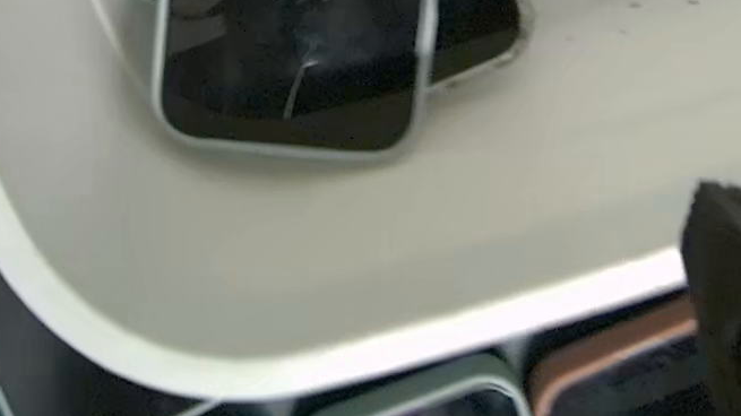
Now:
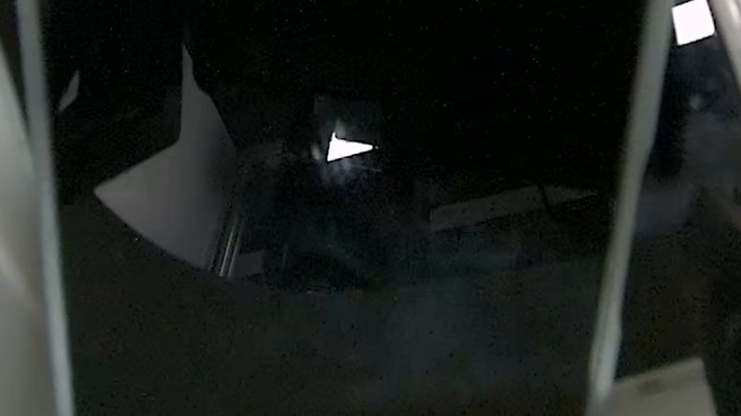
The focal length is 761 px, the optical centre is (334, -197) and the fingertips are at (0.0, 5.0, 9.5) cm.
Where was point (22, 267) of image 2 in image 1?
[117, 30]
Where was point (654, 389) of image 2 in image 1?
[454, 85]
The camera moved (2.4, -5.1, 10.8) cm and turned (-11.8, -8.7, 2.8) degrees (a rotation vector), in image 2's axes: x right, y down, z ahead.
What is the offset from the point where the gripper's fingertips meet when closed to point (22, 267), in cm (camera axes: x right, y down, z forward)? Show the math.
Match in image 1: (117, 30)
Lens distortion: small
Without the rotation = (117, 30) rotated by (11.8, 8.7, -2.8) degrees = (251, -130)
Disparity in y = -130 - 267 = -397 px
Pixels from centre = -130 - (-197) = 67 px
Depth = (focal length * move down - pixels from centre * move ahead) / disparity = (761 * (-5.1) - 67 * 10.8) / (-397) = (-3881.1 - 723.6) / (-397) = -4604.7 / (-397) = 11.6 cm
Right of the camera ~ -4.8 cm
Down from the camera ~ 6.6 cm
From the fingertips = (right, down, depth) - fingertips = (-4.8, 6.6, 11.6) - (0.0, 5.0, 9.5) = (-4.8, 1.6, 2.1) cm
Between the fingers? no
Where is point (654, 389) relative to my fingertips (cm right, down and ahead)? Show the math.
Match in image 1: (454, 85)
Lens distortion: small
Without the rotation = (454, 85) rotated by (11.8, 8.7, -2.8) degrees = (577, -85)
Disparity in y = -85 - 389 = -474 px
Pixels from centre = -85 - (-197) = 112 px
Depth = (focal length * move down - pixels from centre * move ahead) / disparity = (761 * (-5.1) - 112 * 10.8) / (-474) = (-3881.1 - 1209.6) / (-474) = -5090.7 / (-474) = 10.7 cm
Right of the camera ~ 4.5 cm
Down from the camera ~ 7.8 cm
From the fingertips = (right, down, depth) - fingertips = (4.5, 7.8, 10.7) - (0.0, 5.0, 9.5) = (4.5, 2.8, 1.2) cm
Between the fingers? no
